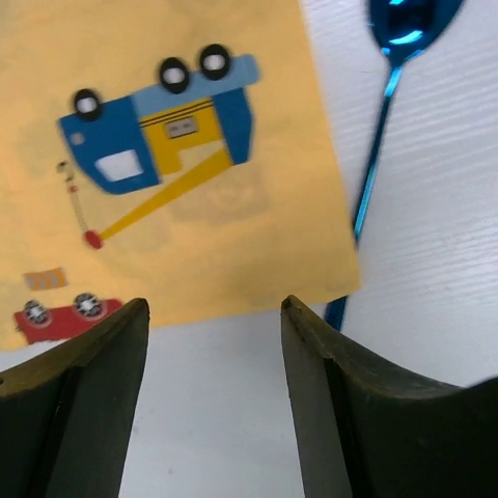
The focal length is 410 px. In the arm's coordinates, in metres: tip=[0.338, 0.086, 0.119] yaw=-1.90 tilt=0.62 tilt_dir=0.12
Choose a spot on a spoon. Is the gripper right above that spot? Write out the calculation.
Spoon: at (405, 26)
Where the gripper would land: (267, 235)
Offset right in the image: about 0.062 m
Offset up in the image: about 0.102 m
Image right, in the arm's axes = (cos(yaw), sin(yaw)) = (cos(-1.90), sin(-1.90)) = (-0.323, -0.946)
Image up, in the arm's axes = (-sin(yaw), cos(yaw)) = (0.946, -0.323)
Move = offset right * image right + offset up * image up = 0.062 * (-0.323, -0.946) + 0.102 * (0.946, -0.323) = (0.076, -0.092) m
Target = tip + move = (0.338, 0.086) + (0.076, -0.092) = (0.414, -0.006) m
Length of the move = sqrt(0.076^2 + (-0.092)^2) = 0.119 m
Lined up (within 0.02 m)? 0.119 >= 0.02, so no
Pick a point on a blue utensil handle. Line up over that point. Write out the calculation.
Blue utensil handle: at (335, 308)
Where the gripper would land: (267, 235)
Offset right in the image: about 0.040 m
Offset up in the image: about -0.042 m
Image right, in the arm's axes = (cos(yaw), sin(yaw)) = (cos(-1.90), sin(-1.90)) = (-0.323, -0.946)
Image up, in the arm's axes = (-sin(yaw), cos(yaw)) = (0.946, -0.323)
Move = offset right * image right + offset up * image up = 0.040 * (-0.323, -0.946) + (-0.042) * (0.946, -0.323) = (-0.053, -0.024) m
Target = tip + move = (0.338, 0.086) + (-0.053, -0.024) = (0.285, 0.062) m
Length of the move = sqrt((-0.053)^2 + (-0.024)^2) = 0.058 m
Lined up to begin with (within 0.02 m)? 0.058 >= 0.02, so no
